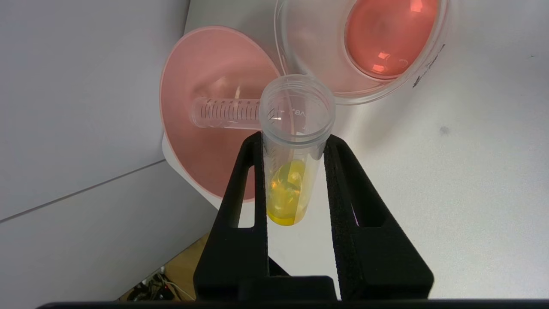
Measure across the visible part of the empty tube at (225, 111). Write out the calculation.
True size ≈ 2.9 cm
Edge pixels: (225, 128), (226, 98)
Size in pixels = sqrt((226 - 225)^2 + (128 - 98)^2) = 30 px
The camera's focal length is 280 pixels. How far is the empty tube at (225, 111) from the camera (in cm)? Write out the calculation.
Distance from the camera = focal length * true size / size in pixels = 280 * 2.9 / 30 = 27.1 cm
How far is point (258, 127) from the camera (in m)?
0.257
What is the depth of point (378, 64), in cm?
22.1
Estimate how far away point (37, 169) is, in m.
0.280
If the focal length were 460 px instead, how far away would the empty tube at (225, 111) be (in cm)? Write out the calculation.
Distance from the camera = focal length * true size / size in pixels = 460 * 2.9 / 30 = 44.5 cm
